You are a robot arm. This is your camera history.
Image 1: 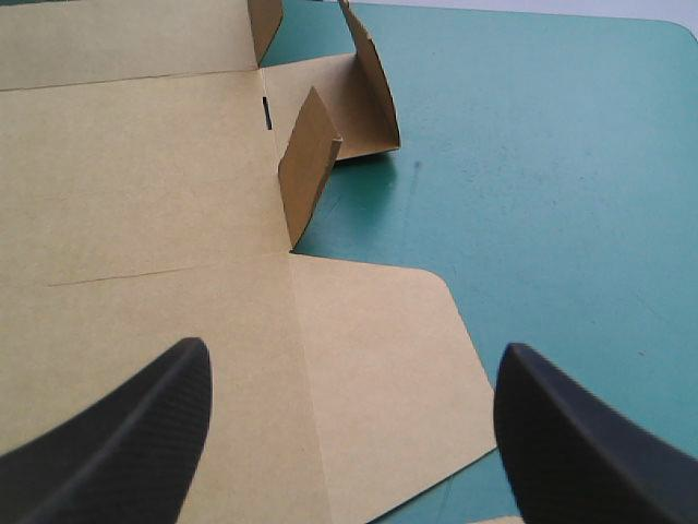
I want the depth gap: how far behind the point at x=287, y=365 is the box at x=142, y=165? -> Around 13.0 centimetres, I think.
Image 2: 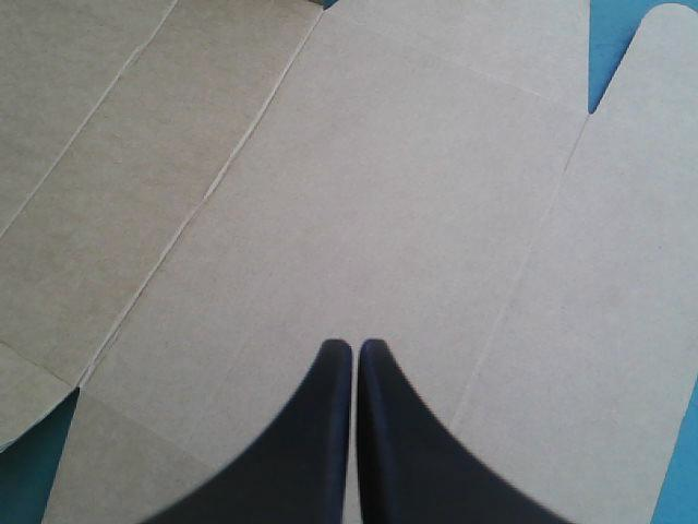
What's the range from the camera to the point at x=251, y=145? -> About 32.9 centimetres.
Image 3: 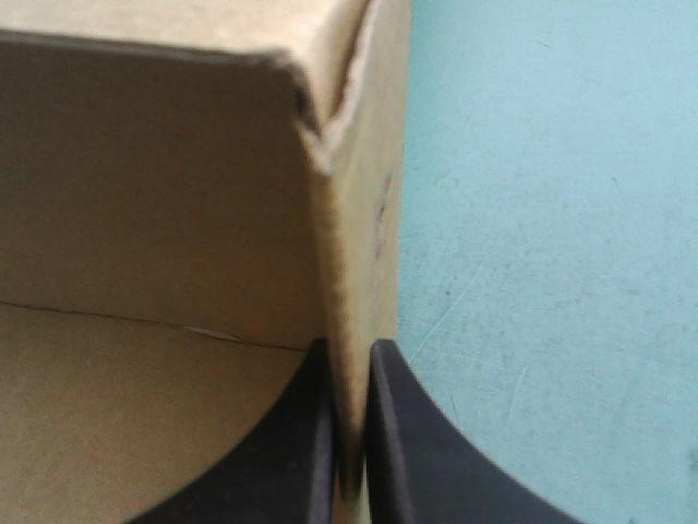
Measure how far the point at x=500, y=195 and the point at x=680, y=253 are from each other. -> roughly 9.1 centimetres
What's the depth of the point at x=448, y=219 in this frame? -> Roughly 29.0 centimetres from the viewpoint.
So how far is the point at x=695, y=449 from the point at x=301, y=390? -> 20.5 centimetres or so.
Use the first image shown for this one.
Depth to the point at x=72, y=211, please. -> It's roughly 39.3 centimetres from the lens.
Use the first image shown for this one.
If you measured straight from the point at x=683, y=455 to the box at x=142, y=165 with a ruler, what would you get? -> Estimated: 42.6 centimetres.
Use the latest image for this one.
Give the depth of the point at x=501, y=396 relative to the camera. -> The point at x=501, y=396 sits about 23.7 centimetres away.
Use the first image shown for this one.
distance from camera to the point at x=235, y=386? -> 29.5 centimetres from the camera.
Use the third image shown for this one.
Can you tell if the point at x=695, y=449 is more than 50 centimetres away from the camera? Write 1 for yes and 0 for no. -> 0
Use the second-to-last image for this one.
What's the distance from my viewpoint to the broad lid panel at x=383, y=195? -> 31.6 centimetres.
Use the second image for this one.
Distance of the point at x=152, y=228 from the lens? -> It's 31.5 centimetres away.
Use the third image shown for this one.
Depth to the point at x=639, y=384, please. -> Approximately 23.7 centimetres.
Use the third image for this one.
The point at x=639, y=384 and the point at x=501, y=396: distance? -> 6.0 centimetres
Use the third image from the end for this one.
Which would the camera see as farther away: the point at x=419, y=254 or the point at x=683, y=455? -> The point at x=419, y=254 is further away.
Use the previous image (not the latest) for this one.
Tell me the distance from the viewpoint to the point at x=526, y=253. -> It's roughly 30.2 centimetres from the lens.
